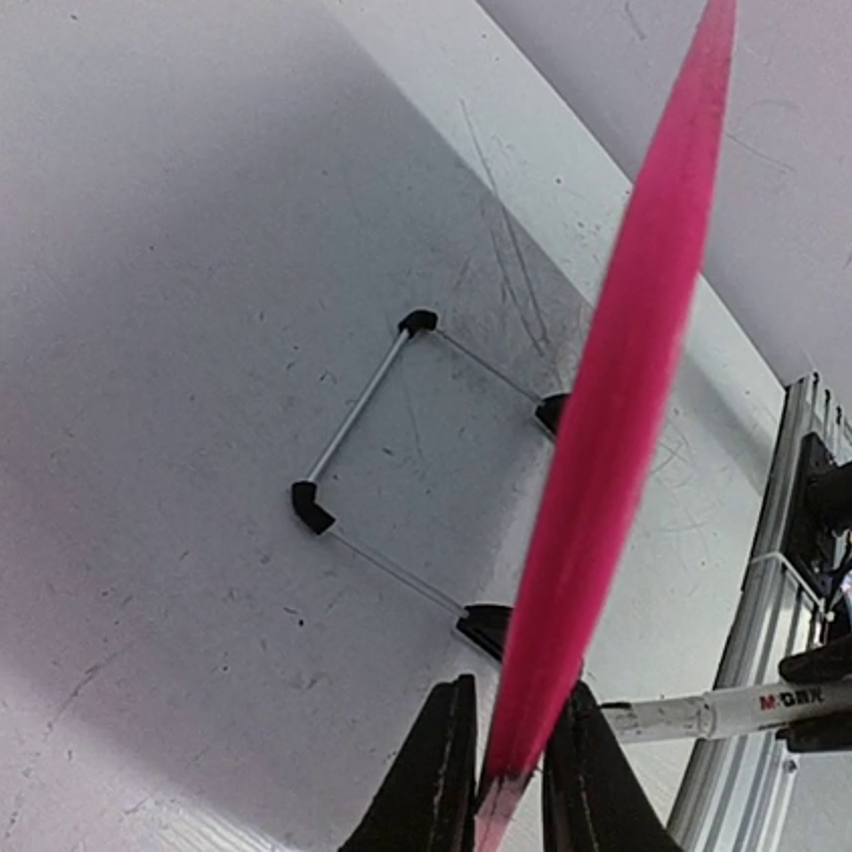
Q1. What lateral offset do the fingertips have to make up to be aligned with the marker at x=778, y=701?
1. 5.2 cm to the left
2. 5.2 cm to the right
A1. 2

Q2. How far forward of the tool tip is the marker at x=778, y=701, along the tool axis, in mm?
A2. 16 mm

